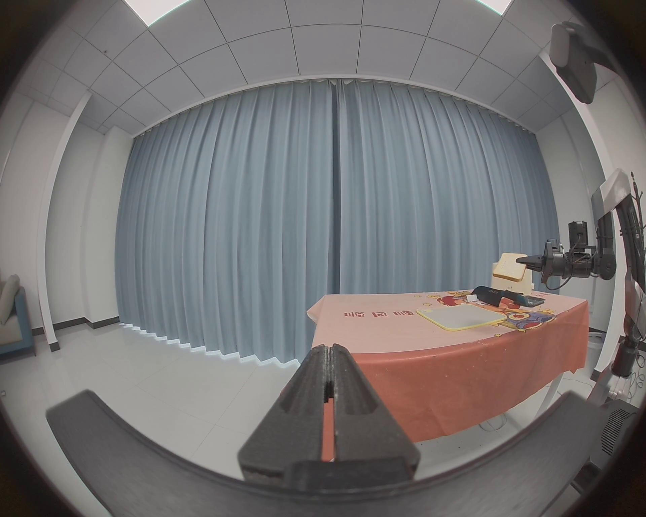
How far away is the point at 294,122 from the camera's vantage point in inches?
54.19

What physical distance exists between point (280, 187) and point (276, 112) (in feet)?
2.870

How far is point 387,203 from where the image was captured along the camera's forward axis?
133.7 cm

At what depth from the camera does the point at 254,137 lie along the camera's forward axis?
55.22 inches

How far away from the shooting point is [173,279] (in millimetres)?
1422

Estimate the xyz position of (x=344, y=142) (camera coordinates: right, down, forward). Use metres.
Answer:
(0.179, -0.993, 1.327)

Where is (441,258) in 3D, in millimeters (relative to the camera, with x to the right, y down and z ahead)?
(1002, 2, 1304)

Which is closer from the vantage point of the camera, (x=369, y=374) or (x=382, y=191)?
(x=369, y=374)

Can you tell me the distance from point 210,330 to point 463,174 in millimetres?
2830

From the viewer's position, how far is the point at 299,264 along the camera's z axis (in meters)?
1.356

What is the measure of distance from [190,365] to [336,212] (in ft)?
6.006

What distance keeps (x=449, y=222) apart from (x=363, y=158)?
0.923 meters

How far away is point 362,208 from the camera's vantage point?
1.333 metres

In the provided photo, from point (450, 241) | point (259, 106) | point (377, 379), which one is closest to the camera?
point (377, 379)

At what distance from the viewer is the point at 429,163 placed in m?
1.306

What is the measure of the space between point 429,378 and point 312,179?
56.02 inches

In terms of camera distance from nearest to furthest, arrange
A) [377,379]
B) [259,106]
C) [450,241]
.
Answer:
[377,379] < [450,241] < [259,106]

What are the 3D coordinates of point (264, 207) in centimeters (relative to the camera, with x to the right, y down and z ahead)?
(-48.7, -42.4, 138.4)

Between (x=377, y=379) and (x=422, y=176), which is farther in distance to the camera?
(x=422, y=176)

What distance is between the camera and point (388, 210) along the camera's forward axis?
4.367ft

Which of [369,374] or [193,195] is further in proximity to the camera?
[193,195]

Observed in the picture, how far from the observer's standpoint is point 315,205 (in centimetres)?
134.4

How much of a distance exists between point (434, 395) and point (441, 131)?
209.9cm
